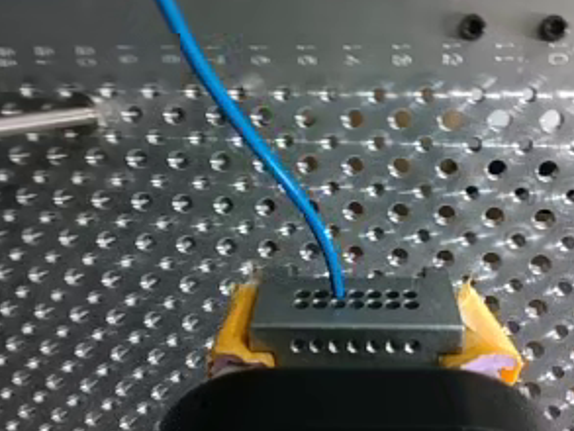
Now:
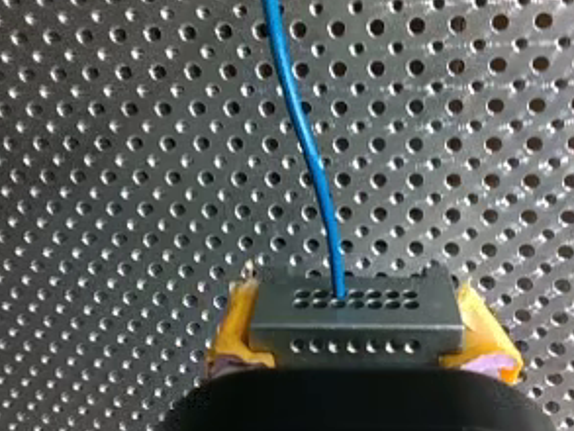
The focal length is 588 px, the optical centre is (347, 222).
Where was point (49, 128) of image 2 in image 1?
out of view
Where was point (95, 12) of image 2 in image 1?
out of view
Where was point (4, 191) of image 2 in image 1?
out of view
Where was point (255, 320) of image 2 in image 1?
on the gripper
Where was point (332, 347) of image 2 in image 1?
moved
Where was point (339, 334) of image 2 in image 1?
moved
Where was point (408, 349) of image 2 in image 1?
moved
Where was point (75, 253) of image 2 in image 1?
out of view
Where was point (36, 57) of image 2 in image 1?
out of view
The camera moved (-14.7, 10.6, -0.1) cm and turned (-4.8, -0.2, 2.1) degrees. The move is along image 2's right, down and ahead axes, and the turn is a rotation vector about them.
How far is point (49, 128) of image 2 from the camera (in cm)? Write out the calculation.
Same point in image 1: out of view, so can't triangulate
Estimated depth ≈ 34.7 cm
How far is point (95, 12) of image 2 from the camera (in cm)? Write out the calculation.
Same point in image 1: out of view, so can't triangulate
Estimated depth ≈ 31.9 cm
